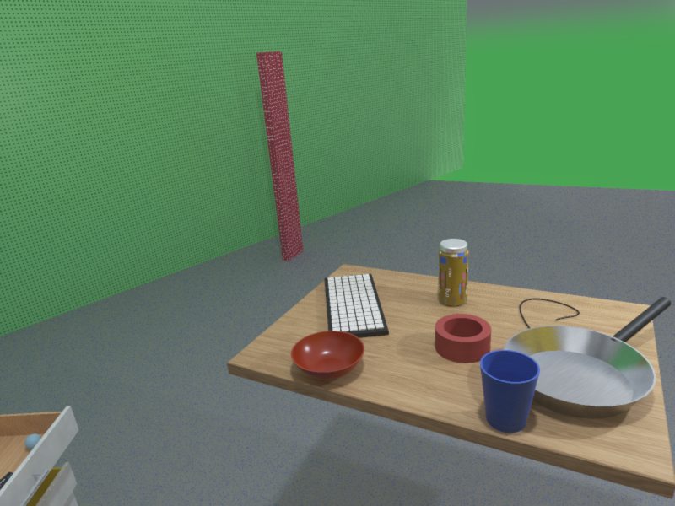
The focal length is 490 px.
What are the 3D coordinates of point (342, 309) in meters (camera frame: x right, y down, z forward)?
(0.011, 0.133, 1.148)

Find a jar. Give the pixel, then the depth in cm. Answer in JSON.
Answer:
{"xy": [453, 271], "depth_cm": 111.3}

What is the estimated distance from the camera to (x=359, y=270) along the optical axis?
1.39m

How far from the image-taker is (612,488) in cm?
163.8

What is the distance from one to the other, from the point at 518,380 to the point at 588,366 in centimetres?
19.9

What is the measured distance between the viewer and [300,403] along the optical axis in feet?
7.11

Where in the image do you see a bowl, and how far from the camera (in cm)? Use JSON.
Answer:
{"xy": [327, 354], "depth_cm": 99.5}

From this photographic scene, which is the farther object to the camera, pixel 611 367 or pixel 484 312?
pixel 484 312

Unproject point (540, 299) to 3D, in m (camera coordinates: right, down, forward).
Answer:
(0.480, 0.111, 1.150)

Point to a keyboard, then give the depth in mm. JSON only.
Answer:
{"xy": [354, 306], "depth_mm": 1155}

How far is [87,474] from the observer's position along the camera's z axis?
187.3cm

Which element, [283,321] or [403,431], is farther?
[403,431]

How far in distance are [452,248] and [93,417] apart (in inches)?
74.54

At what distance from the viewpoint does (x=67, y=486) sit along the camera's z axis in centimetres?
149.0

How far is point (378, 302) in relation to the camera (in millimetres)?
1172

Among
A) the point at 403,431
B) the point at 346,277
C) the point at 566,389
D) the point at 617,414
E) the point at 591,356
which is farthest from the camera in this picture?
the point at 403,431

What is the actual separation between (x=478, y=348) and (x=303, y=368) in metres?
0.34

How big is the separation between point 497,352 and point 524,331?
7.42 inches

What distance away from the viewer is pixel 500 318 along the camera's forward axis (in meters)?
1.09

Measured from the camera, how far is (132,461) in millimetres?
1917
